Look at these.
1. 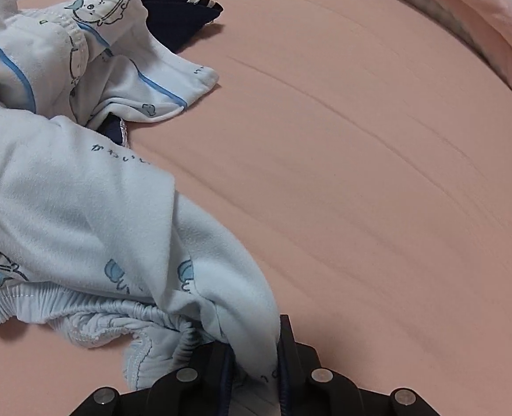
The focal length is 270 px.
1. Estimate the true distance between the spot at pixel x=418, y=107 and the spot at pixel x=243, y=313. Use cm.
43.0
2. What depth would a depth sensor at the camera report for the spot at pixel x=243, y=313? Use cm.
9.1
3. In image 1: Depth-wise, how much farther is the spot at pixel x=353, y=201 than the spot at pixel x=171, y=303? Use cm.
17.8
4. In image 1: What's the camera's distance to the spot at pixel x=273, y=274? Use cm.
23.1
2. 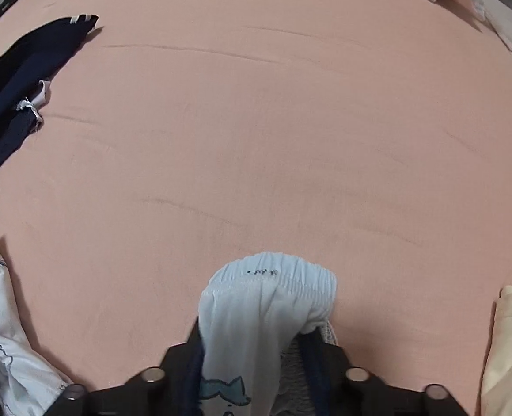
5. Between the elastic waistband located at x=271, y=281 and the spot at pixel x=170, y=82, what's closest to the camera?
elastic waistband located at x=271, y=281
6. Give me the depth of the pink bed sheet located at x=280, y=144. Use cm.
20.5
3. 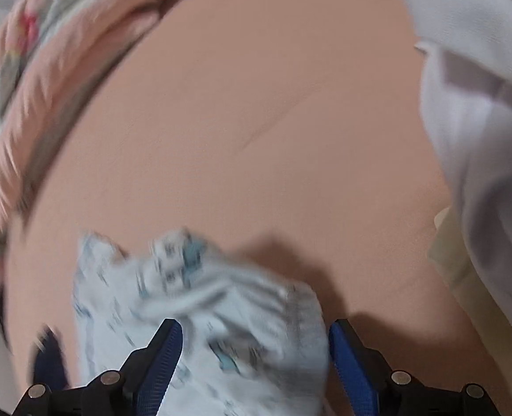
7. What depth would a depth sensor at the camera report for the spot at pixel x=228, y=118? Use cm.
21.8
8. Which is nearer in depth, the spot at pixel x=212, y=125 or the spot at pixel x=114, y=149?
spot at pixel x=212, y=125
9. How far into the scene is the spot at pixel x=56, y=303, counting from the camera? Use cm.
36.2
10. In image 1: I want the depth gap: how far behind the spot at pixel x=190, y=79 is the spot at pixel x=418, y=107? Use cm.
7.6
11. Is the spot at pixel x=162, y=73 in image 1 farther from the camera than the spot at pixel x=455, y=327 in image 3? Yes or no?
yes
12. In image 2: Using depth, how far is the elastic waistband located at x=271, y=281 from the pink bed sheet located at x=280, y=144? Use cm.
13.4
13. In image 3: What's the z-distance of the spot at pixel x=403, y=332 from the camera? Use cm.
10.7
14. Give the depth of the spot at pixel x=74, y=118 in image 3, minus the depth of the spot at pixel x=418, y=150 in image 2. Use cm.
35.4
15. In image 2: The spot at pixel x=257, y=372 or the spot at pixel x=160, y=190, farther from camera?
spot at pixel x=160, y=190
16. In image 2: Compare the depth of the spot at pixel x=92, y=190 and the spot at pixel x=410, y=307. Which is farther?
spot at pixel x=92, y=190
